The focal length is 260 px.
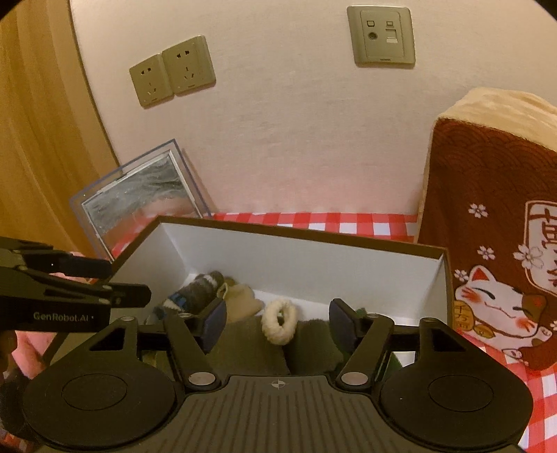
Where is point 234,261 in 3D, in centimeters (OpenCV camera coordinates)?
(-5.4, 2.5, 31.7)

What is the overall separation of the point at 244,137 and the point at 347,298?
295 millimetres

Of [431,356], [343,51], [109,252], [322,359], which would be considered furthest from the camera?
[109,252]

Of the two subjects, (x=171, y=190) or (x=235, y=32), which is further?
(x=171, y=190)

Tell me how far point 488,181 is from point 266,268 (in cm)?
24.1

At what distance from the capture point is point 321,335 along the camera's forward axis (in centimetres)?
20.5

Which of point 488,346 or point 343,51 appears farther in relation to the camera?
point 343,51

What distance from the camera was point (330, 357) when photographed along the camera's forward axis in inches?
7.55

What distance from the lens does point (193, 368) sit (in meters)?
0.061

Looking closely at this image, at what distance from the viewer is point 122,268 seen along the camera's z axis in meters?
0.276

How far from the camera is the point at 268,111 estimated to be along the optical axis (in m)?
0.361

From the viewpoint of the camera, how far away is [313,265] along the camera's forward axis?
26.4 centimetres

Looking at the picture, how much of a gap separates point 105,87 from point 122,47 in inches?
3.91

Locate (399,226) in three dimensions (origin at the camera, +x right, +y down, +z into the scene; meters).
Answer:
(0.194, -0.024, 0.382)

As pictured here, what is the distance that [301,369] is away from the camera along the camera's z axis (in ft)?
0.659

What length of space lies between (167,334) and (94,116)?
0.574 metres

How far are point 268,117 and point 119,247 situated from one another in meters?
0.328

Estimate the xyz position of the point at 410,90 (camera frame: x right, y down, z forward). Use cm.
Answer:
(18.2, -20.6, 28.0)

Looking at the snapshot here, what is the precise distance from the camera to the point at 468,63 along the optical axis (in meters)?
0.218

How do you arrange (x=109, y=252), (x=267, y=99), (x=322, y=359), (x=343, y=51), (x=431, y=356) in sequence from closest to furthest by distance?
1. (x=431, y=356)
2. (x=322, y=359)
3. (x=343, y=51)
4. (x=267, y=99)
5. (x=109, y=252)

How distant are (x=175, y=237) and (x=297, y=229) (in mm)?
182

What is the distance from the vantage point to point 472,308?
0.205m

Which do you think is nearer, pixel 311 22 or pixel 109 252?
pixel 311 22
